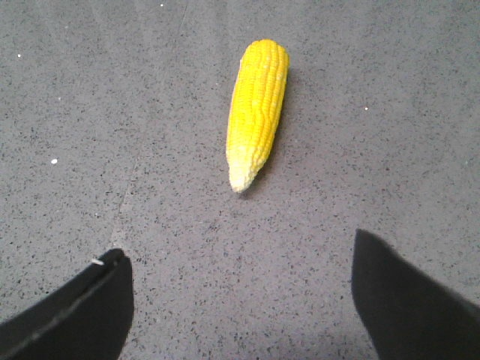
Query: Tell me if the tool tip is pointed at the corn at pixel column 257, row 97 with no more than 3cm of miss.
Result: Yes.
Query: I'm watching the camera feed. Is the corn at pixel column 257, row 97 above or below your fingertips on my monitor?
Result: Above.
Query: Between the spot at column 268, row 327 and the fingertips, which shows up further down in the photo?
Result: The spot at column 268, row 327.
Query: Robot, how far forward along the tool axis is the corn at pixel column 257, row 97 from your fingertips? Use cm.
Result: 24.8cm.
